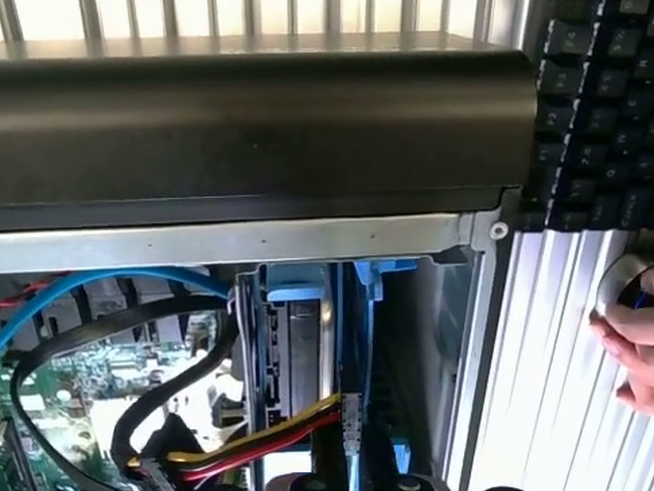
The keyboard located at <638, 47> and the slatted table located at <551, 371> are 23.4 cm apart.
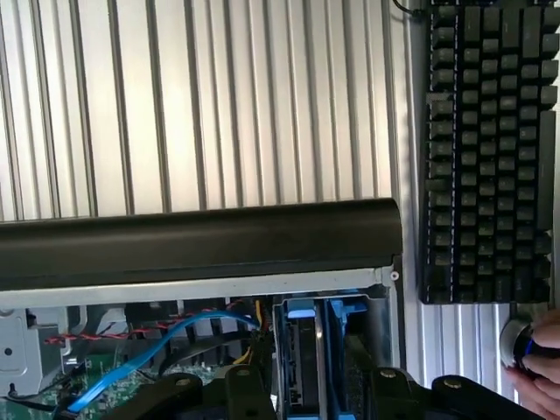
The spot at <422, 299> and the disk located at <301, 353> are 19.2 cm apart.
